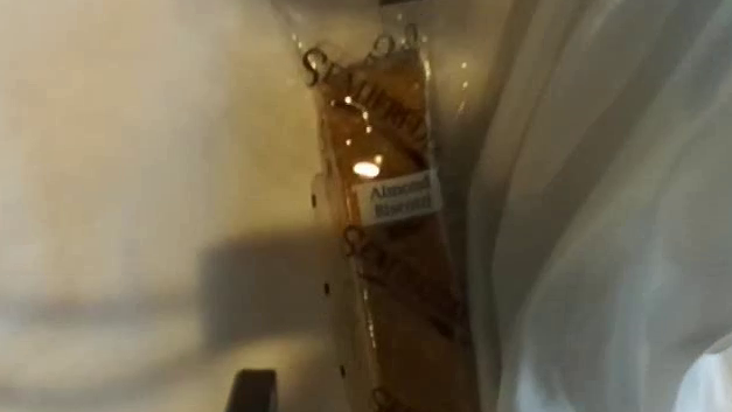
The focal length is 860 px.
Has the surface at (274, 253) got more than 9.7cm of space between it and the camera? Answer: yes
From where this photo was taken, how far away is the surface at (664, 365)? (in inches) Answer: 7.9in
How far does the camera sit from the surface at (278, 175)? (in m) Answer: 0.210m
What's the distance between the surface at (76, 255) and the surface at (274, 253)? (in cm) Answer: 4.7cm
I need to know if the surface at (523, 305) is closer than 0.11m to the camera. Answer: no
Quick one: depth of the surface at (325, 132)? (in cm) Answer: 20.8cm
